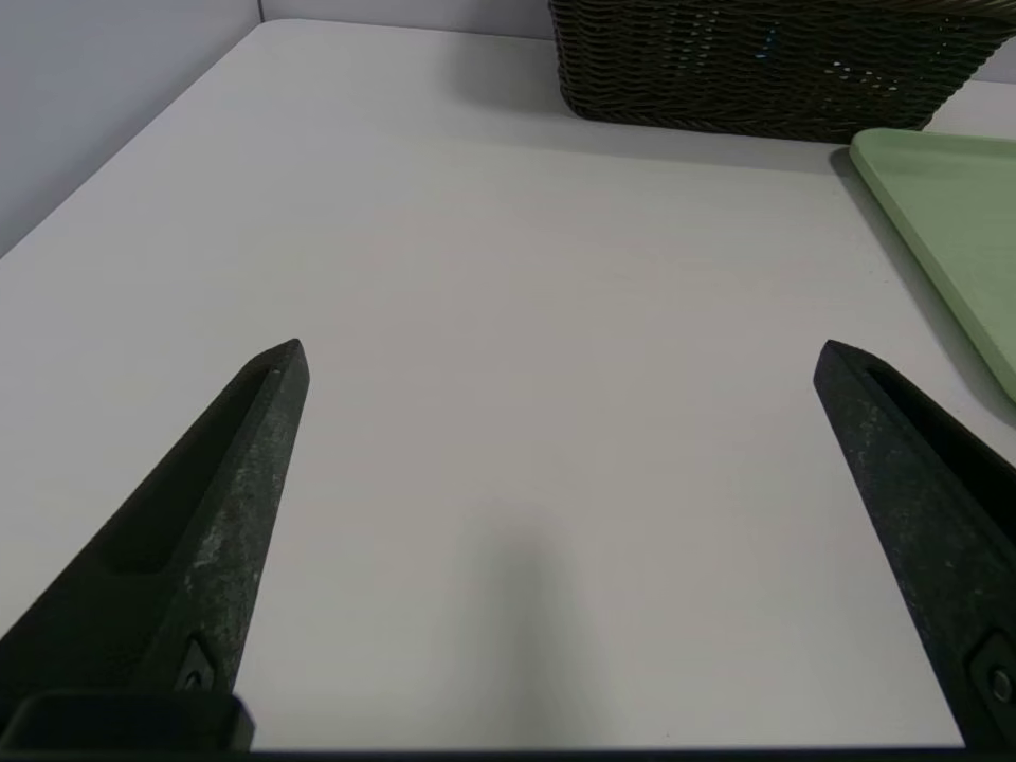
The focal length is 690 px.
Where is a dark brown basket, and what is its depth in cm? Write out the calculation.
Position in the image: (808, 70)
Opposite edges: (559, 71), (974, 71)
Size in the image = 974 − 559 = 415 px
Real size ≈ 24.0 cm
Distance = focal length × real size / size in the image = 690 × 24.0 / 415 = 39.9 cm
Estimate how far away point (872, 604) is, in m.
0.204
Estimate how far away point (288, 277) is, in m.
0.305
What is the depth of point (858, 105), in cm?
41.5
